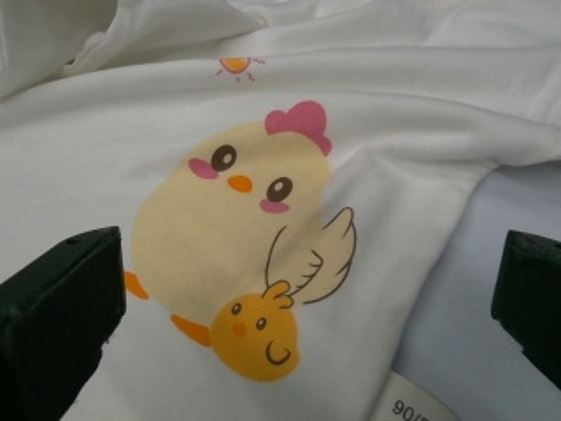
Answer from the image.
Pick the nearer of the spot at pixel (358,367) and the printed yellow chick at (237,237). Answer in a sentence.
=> Comparing the spot at pixel (358,367) and the printed yellow chick at (237,237), the smaller distance from the camera belongs to the spot at pixel (358,367).
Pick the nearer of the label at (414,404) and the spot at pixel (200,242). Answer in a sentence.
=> Comparing the label at (414,404) and the spot at pixel (200,242), the smaller distance from the camera belongs to the label at (414,404).
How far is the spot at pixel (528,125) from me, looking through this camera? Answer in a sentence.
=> The spot at pixel (528,125) sits 5.9 inches from the camera.
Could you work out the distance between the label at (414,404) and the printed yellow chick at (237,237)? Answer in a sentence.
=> The printed yellow chick at (237,237) lies at a distance from the label at (414,404) of about 3.3 inches.
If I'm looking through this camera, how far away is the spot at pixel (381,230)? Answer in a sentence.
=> From the viewpoint of this photo, the spot at pixel (381,230) is 5.9 inches away.
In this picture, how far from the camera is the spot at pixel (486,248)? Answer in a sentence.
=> The camera sees the spot at pixel (486,248) at a depth of 5.6 inches.
